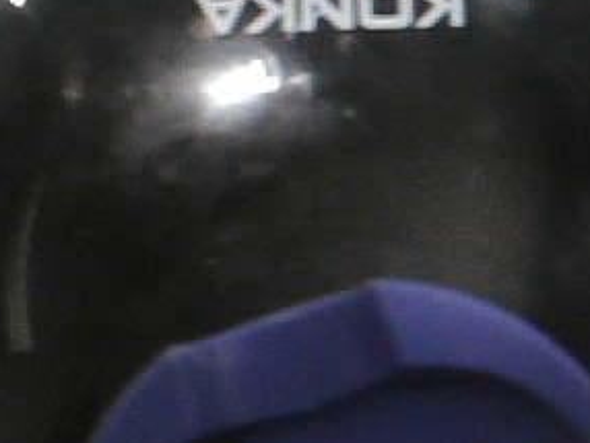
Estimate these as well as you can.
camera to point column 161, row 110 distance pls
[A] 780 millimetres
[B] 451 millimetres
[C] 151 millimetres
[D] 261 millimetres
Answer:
C
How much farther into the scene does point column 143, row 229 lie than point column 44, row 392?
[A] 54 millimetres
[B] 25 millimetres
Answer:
A
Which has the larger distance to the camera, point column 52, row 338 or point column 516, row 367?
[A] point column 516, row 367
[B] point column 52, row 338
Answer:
B
